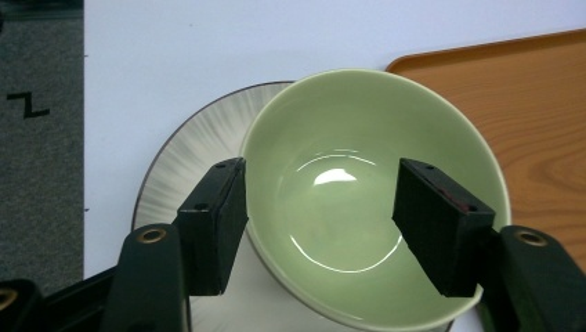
Q1. Estimate the extra distance from the camera to the surface at (297, 75) compared with the surface at (430, 103).
A1. That's about 0.083 meters.

Q2. please estimate depth for the green bowl at (360, 201)
A2. Around 0.192 meters.

Q3. Which one is more in the foreground, the surface at (71, 263) or the ribbed plate at (183, 159)?
A3. the ribbed plate at (183, 159)

Q4. How far off is the surface at (228, 87) from whoever took this picture?
A4. 0.227 meters from the camera.

Q5. Next, the distance between the surface at (119, 222) and the green bowl at (360, 201).
A5. I get 0.150 meters.

Q6. What distance is the surface at (119, 222) from the camera at?
A6. It's roughly 0.182 meters from the lens.

